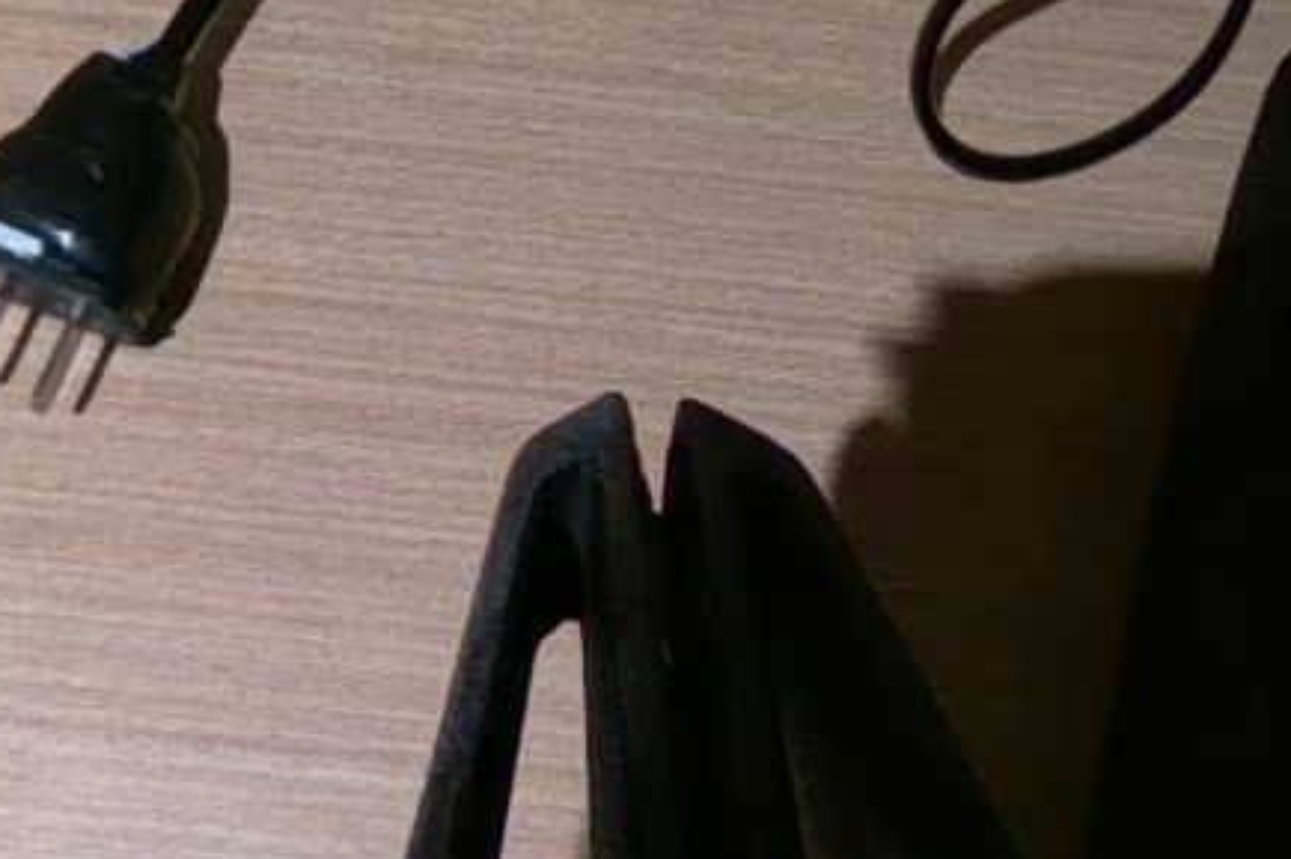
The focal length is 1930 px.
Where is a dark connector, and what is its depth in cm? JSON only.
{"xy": [81, 203], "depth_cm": 26.6}
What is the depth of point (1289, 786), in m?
0.226
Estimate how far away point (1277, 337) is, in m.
0.259
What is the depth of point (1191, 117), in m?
0.296
